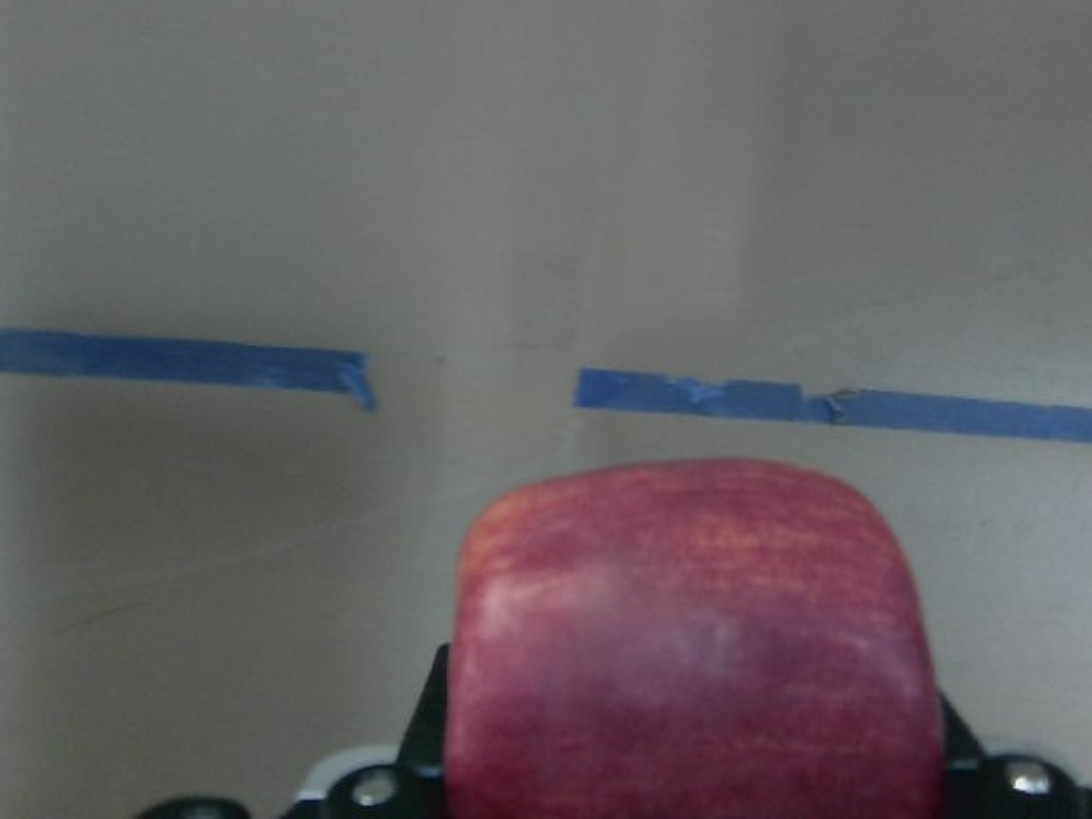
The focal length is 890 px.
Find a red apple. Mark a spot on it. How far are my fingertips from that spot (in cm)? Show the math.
Where the fingertips would meet: at (669, 681), depth ~ 16.0 cm
Red apple: at (692, 642), depth ~ 12.8 cm
Ahead = object depth - fingertip depth = 12.8 - 16.0 = -3.2 cm
Right of the fingertips ~ 0.1 cm
Down from the fingertips ~ -1.7 cm
Total distance = sqrt(ahead**2 + right**2 + down**2) = sqrt((-3.2)**2 + 0.1**2 + (-1.7)**2) = 3.6 cm
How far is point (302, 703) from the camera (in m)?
0.222
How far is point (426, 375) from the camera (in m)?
0.214
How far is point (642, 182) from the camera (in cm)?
21.6
